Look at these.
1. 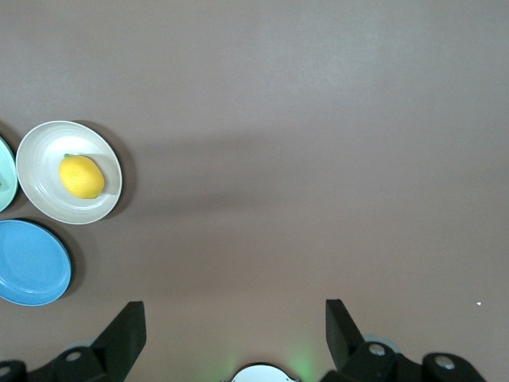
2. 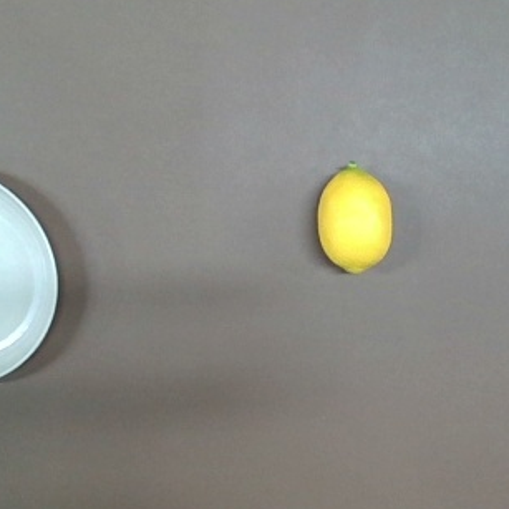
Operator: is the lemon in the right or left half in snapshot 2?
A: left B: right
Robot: B: right
